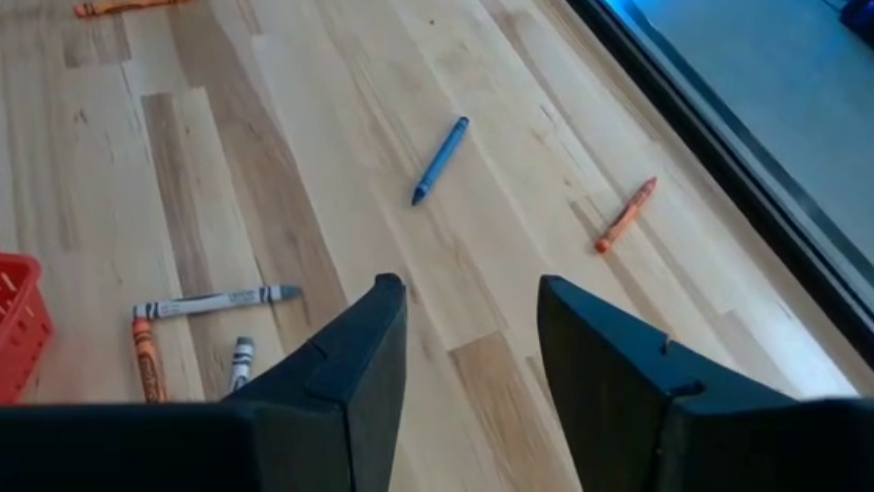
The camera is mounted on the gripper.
Which would be the incorrect pick if the instruction was 'take the one on the right in this view', the reddish-orange crayon at (110,5) or the blue crayon at (451,140)?

The reddish-orange crayon

Rotate the picture 90 degrees clockwise. Does the blue crayon at (451,140) end up below or above the reddish-orange crayon at (110,5)?

Below

